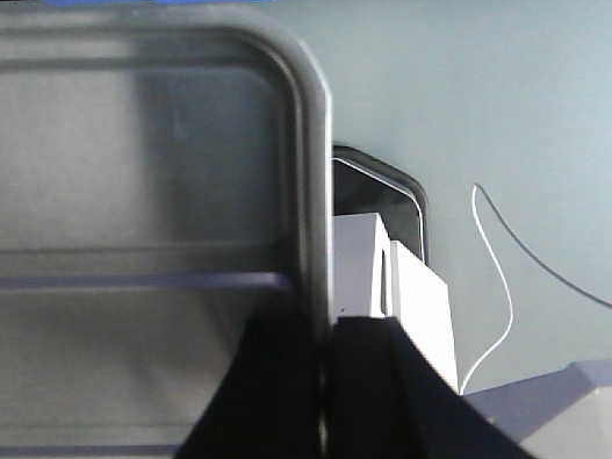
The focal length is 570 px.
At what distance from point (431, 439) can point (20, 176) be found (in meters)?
0.079

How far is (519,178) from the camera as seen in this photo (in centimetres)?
92.1

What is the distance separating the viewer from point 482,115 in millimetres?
895

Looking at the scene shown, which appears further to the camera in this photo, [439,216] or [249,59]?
[439,216]

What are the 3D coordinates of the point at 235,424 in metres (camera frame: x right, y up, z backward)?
(-0.010, -0.028, -0.083)

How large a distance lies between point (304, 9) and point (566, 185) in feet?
2.502

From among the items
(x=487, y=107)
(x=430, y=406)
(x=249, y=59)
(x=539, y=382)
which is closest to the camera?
(x=430, y=406)

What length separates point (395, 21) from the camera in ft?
2.955

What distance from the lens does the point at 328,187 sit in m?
0.119

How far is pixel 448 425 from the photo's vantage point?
0.269ft

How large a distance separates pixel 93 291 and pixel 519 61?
0.890 metres

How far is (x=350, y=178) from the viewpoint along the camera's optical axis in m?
1.336

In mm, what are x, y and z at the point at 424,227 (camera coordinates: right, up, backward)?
(264, 6, -1273)

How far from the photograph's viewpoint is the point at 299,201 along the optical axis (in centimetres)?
10.5

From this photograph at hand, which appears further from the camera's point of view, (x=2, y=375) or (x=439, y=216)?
(x=439, y=216)

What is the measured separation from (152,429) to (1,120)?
6.5 cm

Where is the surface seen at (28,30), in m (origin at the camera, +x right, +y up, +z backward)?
(-0.054, 0.039, -0.112)

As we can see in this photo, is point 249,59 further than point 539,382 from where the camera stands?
No

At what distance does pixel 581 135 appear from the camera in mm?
896

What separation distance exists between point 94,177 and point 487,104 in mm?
873

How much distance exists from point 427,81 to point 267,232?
0.843 meters

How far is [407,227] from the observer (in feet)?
4.172

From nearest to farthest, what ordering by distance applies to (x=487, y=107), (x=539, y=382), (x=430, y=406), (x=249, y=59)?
(x=430, y=406) < (x=249, y=59) < (x=539, y=382) < (x=487, y=107)
